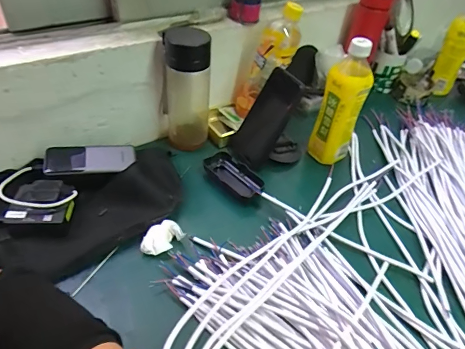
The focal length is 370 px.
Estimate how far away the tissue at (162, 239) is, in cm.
50.3
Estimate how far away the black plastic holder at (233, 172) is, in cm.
60.1
